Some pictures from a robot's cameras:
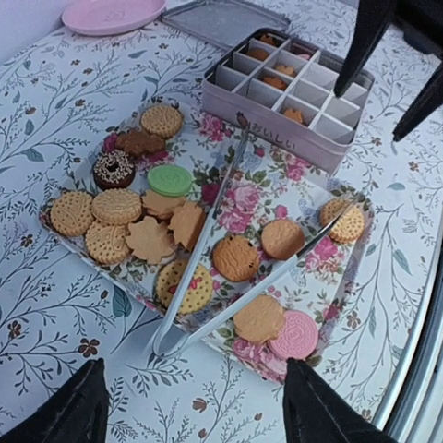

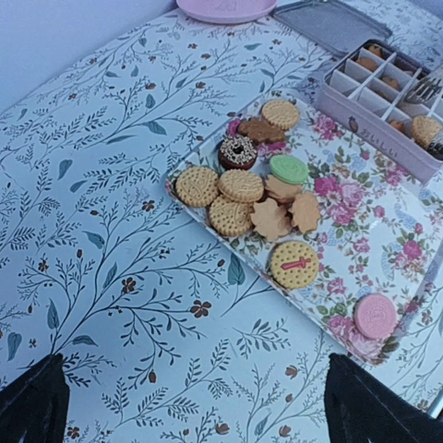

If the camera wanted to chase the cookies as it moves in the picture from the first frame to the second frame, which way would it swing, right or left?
Right

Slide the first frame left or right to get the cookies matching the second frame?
Right

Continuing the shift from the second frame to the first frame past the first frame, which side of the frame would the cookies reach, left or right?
Left

